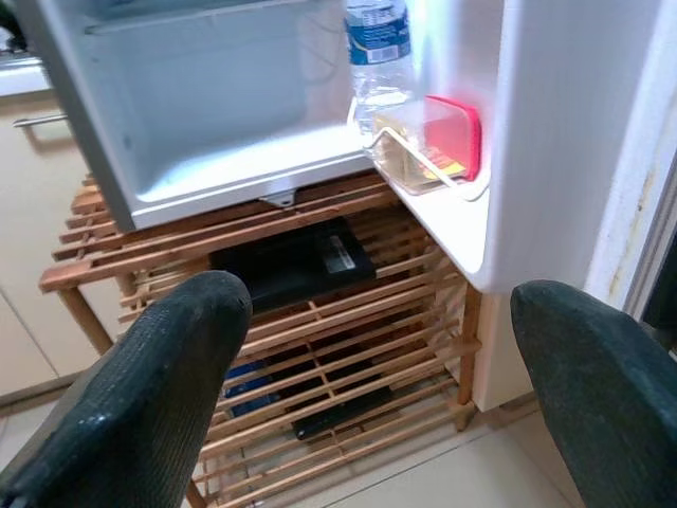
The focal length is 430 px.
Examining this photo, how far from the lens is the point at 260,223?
1.721 feet

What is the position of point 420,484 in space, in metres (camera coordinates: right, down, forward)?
(0.155, 0.448, 0.846)

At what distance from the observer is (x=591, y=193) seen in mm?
238

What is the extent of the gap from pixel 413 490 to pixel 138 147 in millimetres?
773

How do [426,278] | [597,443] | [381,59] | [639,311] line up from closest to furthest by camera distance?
[597,443] → [639,311] → [381,59] → [426,278]

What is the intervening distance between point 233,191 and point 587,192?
408mm

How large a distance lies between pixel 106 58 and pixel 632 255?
0.555m

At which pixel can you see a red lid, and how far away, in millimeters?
[428,144], 394 millimeters

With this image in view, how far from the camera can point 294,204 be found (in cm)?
54.8

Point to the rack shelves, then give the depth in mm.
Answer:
[339,350], 849 mm

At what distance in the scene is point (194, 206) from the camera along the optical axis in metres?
0.530

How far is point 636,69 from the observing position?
0.204 meters

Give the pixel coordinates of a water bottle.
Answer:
(379,57)

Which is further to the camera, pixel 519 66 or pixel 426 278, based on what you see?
pixel 426 278

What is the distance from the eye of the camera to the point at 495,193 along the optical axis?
24.5cm

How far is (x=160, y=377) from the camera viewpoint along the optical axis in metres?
0.062

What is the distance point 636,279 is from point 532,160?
3.71 inches

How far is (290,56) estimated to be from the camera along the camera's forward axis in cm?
65.6

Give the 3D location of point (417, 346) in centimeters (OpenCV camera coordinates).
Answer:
(15.1, 18.1, 86.3)

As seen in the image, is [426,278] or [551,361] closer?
[551,361]
